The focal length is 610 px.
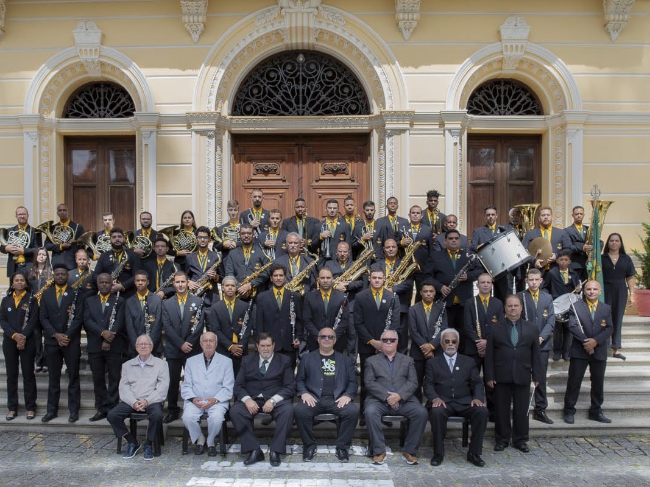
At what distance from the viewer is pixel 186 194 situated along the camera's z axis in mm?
10801

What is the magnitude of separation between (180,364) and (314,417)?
74.5 inches

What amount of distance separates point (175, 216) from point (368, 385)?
5.44 meters

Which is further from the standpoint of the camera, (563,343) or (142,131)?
(142,131)

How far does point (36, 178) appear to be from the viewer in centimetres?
1089

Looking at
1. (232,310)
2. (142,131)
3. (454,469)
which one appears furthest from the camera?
(142,131)

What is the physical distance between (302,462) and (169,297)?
10.3 ft

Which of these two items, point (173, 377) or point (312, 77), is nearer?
point (173, 377)

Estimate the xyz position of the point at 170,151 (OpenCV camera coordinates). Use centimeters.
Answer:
(-277, -164, 1079)

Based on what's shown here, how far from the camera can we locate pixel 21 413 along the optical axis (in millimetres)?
7714

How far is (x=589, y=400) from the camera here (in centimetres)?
794

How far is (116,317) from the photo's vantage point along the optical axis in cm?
754

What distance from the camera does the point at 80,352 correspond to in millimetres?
7695

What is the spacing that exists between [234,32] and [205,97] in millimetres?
1270

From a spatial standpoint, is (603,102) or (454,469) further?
(603,102)

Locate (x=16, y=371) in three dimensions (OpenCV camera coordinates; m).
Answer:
(-3.92, 1.62, 7.63)

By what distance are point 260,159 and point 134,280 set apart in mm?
4392

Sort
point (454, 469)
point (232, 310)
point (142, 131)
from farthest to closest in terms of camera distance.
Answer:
point (142, 131), point (232, 310), point (454, 469)

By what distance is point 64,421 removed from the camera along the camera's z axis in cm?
739

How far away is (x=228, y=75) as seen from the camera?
10812 millimetres

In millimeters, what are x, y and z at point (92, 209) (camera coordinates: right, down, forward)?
(-4418, -642, 11418)

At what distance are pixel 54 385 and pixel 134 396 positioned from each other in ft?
4.69

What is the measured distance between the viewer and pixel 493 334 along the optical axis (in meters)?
7.03
